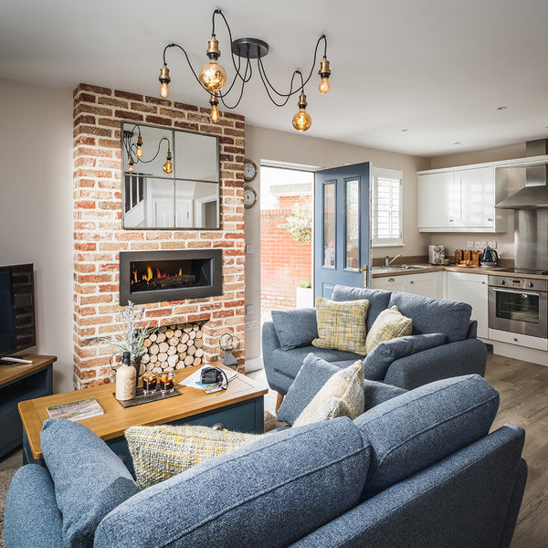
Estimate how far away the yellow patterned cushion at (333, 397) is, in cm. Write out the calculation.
Opposite edges: (301, 411), (364, 411)
Actual size ≈ 21.8 cm
Apparent size = 364 - 301 = 63 px
Focal length ≈ 420 px
Depth = focal length · actual size / apparent size = 420 · 21.8 / 63 = 145.3 cm
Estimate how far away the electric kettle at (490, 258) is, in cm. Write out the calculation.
Opposite edges: (489, 246), (489, 267)
Actual size ≈ 25.9 cm
Apparent size = 267 - 246 = 21 px
Depth = focal length · actual size / apparent size = 420 · 25.9 / 21 = 518.0 cm
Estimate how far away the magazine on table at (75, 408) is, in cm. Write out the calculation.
Opposite edges: (49, 416), (100, 405)
Actual size ≈ 26.4 cm
Apparent size = √((100 - 49)² + (416 - 405)²) = 52 px
Depth = focal length · actual size / apparent size = 420 · 26.4 / 52 = 213.2 cm
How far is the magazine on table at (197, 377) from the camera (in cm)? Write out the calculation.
Opposite edges: (179, 384), (238, 373)
Actual size ≈ 36.3 cm
Apparent size = √((238 - 179)² + (384 - 373)²) = 60 px
Depth = focal length · actual size / apparent size = 420 · 36.3 / 60 = 254.1 cm
